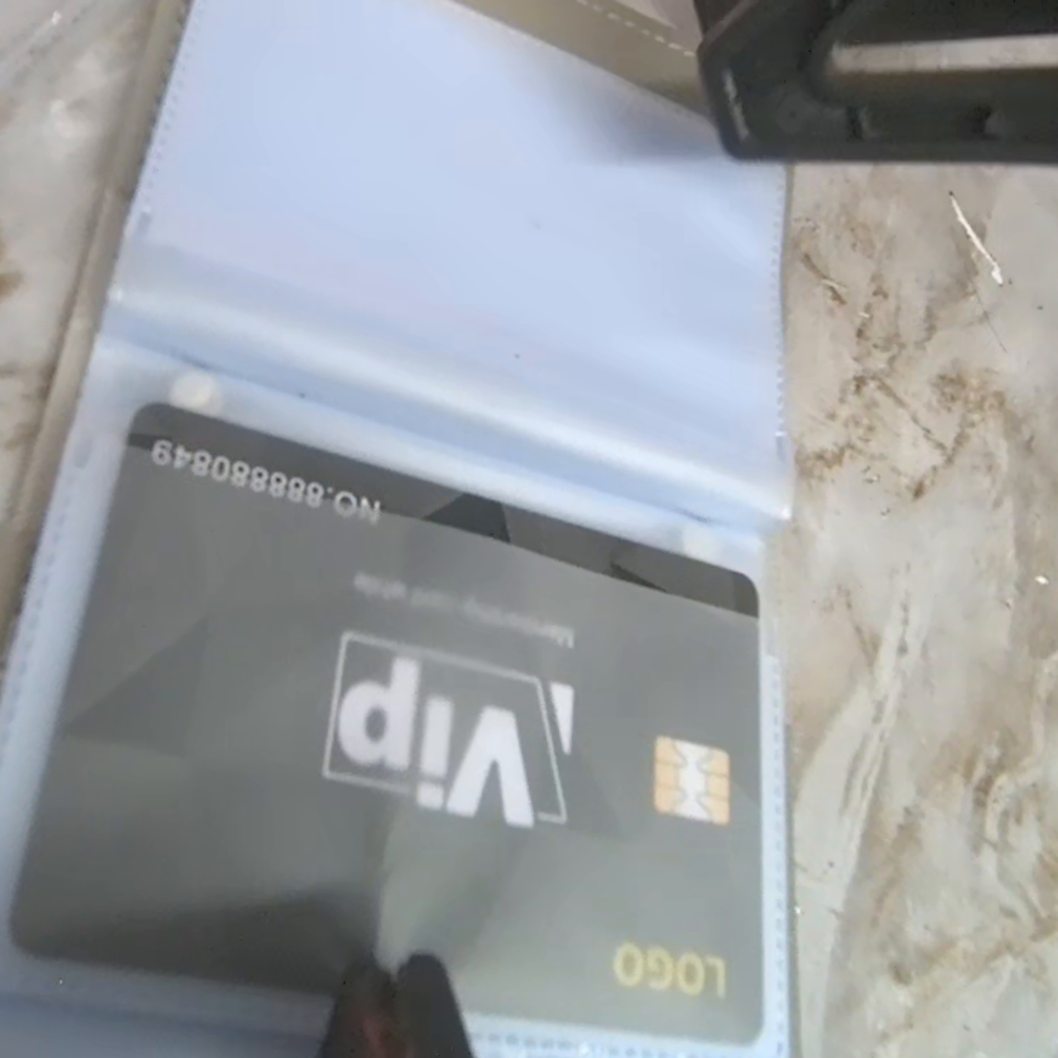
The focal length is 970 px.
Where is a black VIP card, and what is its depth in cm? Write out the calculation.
Position in the image: (413, 720)
Edges: (70, 672), (760, 830)
Apparent size = sqrt((760 - 70)^2 + (830 - 672)^2) = 708 px
Actual size ≈ 8.0 cm
Depth = focal length * actual size / apparent size = 970 * 8.0 / 708 = 11.0 cm
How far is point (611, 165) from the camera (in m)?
0.143
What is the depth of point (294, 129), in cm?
12.4
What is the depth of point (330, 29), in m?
0.133
